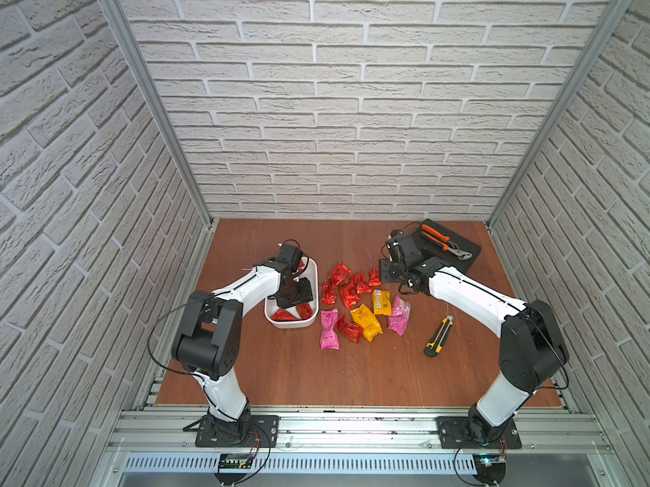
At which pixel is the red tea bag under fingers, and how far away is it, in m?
(358, 279), 1.021 m
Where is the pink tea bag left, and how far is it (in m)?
(329, 335), 0.874 m
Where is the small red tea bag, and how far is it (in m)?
(354, 332), 0.892 m
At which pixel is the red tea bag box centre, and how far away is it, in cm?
(348, 292), 98.7 cm
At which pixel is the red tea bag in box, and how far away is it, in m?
(339, 273), 1.036 m
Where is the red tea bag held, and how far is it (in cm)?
(328, 297), 98.1 cm
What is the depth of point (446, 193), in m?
1.172
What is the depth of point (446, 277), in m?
0.609
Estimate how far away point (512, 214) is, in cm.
114.5
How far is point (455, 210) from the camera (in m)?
1.234
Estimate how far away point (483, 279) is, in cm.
105.9
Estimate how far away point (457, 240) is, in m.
1.100
